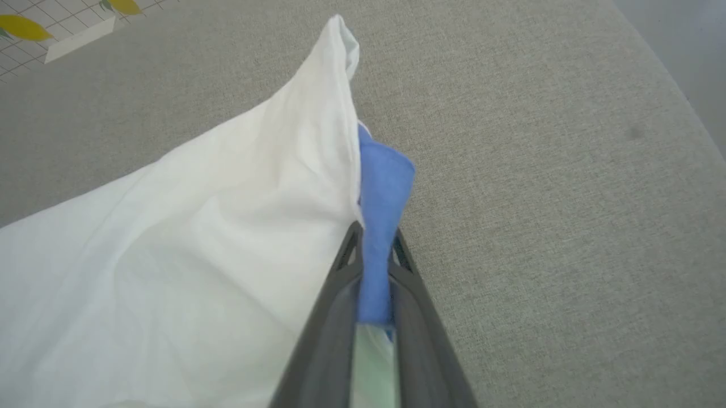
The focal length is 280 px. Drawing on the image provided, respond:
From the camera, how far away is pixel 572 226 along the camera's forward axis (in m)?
0.152

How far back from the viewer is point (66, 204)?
0.621 ft

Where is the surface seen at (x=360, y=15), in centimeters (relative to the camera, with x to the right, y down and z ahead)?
(-0.2, -15.0, 22.0)

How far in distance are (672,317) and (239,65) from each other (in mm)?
313

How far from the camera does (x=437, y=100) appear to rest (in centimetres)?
18.6

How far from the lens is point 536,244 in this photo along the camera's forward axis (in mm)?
150

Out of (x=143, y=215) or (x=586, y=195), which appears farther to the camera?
(x=143, y=215)

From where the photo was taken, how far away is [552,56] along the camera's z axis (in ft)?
0.626

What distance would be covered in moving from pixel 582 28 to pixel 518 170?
13.3 centimetres

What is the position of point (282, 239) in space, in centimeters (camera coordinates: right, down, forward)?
(-4.5, 2.1, 15.9)

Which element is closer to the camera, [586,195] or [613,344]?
[613,344]

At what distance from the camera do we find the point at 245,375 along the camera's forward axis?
0.153m

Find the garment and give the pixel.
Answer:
(188, 255)

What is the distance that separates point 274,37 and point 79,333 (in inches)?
9.70

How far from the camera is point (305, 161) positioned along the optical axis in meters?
0.149

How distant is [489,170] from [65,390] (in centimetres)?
28.6

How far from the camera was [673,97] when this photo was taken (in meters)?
0.171

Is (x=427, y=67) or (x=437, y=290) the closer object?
(x=437, y=290)
